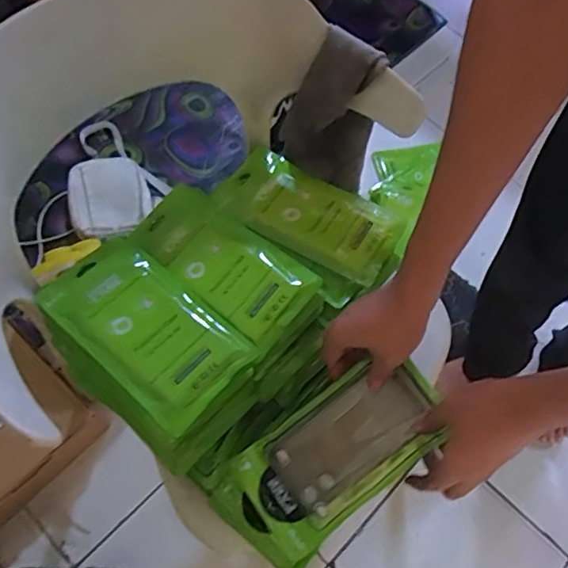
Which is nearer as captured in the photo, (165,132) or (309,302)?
(309,302)

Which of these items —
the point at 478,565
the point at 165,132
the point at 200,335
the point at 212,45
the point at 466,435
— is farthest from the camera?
the point at 165,132

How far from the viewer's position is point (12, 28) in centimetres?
52.8

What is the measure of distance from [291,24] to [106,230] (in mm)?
704

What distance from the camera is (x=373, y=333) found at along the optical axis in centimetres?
51.3

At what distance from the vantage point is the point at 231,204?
67.4 cm

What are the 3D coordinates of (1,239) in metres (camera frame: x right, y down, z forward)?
(-0.271, -0.043, 0.569)

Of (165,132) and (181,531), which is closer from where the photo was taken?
(181,531)

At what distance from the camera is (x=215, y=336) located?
57.5 cm

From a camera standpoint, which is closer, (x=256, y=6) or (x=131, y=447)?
(x=256, y=6)

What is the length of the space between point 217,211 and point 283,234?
0.081 meters

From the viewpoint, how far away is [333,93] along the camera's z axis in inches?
24.42

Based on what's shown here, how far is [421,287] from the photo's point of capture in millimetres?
472

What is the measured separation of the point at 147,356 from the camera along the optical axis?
56.1 centimetres

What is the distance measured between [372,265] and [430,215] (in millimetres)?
201

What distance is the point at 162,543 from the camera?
1031mm

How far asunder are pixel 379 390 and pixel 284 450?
0.371ft

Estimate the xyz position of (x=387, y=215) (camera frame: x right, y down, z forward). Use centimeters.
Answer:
(12.2, -8.1, 67.3)

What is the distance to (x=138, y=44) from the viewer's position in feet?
2.020

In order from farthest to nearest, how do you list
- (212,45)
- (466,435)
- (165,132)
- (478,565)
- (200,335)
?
(165,132), (478,565), (212,45), (200,335), (466,435)

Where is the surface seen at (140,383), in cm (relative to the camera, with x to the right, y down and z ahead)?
(-13.4, 9.2, 55.1)

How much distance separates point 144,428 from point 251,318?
0.147 m

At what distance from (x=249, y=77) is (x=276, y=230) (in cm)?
17.7
